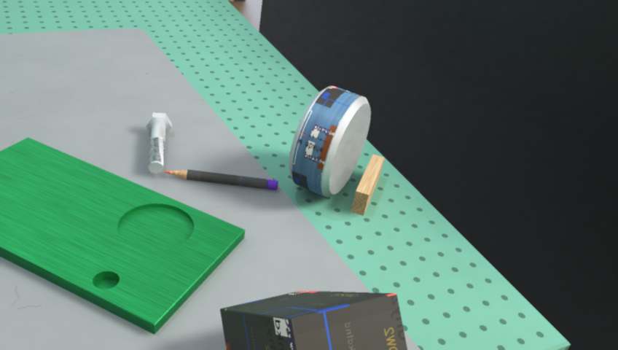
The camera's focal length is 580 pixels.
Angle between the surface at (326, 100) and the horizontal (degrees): 19°
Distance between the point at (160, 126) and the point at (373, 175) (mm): 187 mm
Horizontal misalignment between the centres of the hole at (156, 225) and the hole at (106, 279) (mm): 59 mm
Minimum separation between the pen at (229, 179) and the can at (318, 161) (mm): 13 mm
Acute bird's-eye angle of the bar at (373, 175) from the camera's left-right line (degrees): 72°
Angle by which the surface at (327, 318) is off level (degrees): 46°
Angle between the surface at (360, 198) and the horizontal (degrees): 90°
